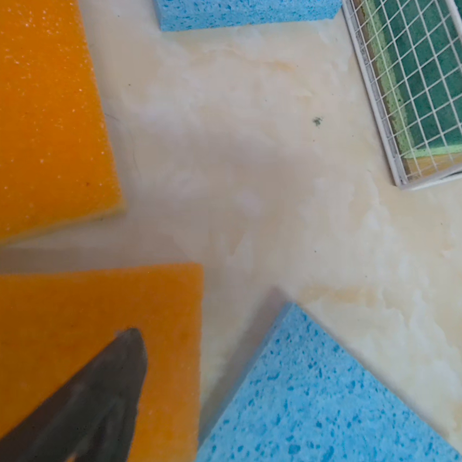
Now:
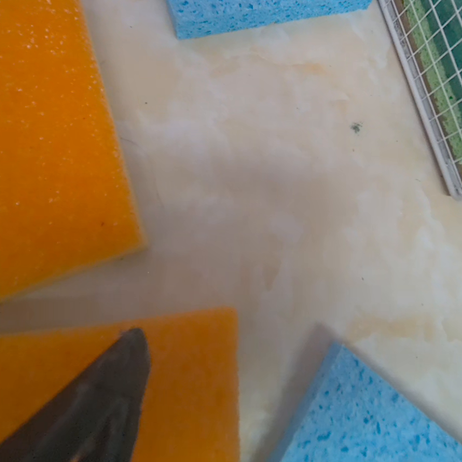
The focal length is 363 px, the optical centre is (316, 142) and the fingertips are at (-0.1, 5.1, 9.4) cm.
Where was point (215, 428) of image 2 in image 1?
[178, 363]
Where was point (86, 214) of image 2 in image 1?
[73, 174]
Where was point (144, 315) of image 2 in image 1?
[121, 265]
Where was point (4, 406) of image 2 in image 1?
out of view
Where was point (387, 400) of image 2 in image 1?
[329, 350]
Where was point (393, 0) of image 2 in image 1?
[356, 13]
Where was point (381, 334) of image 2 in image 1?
[329, 299]
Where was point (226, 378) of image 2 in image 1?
[191, 320]
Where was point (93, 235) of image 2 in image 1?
[79, 193]
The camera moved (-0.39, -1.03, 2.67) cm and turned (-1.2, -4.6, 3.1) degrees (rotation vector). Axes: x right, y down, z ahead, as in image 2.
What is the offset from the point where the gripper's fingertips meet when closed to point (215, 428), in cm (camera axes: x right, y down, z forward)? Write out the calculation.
In image 1: (178, 363)
Lens distortion: small
With the camera's turn undone = (178, 363) rotated by (1.2, 4.6, -3.1) degrees = (223, 353)
Shift in y = 353 - 428 = -75 px
Pixels from centre = 353 - 142 = 211 px
Depth = (focal length * move down - pixels from centre * move ahead) / shift = (363 * (-1.03) - 211 * 2.67) / (-75) = (-373.89 - 563.37) / (-75) = -937.26 / (-75) = 12.5 cm
Right of the camera ~ -3.5 cm
Down from the camera ~ 9.3 cm
From the fingertips = (right, down, depth) - fingertips = (-3.5, 9.3, 12.5) - (-0.1, 5.1, 9.4) = (-3.4, 4.2, 3.1) cm
Is that point where the fingertips would close? no
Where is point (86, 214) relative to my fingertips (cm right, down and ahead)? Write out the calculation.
In image 1: (73, 174)
Lens distortion: small
With the camera's turn undone = (73, 174) rotated by (1.2, 4.6, -3.1) degrees = (115, 177)
Shift in y = 177 - 214 = -37 px
Pixels from centre = 177 - 142 = 35 px
Depth = (focal length * move down - pixels from centre * move ahead) / shift = (363 * (-1.03) - 35 * 2.67) / (-37) = (-373.89 - 93.45) / (-37) = -467.34 / (-37) = 12.6 cm
Right of the camera ~ -8.0 cm
Down from the camera ~ 2.3 cm
From the fingertips = (right, down, depth) - fingertips = (-8.0, 2.3, 12.6) - (-0.1, 5.1, 9.4) = (-7.9, -2.8, 3.2) cm
Is that point where the fingertips would close? no
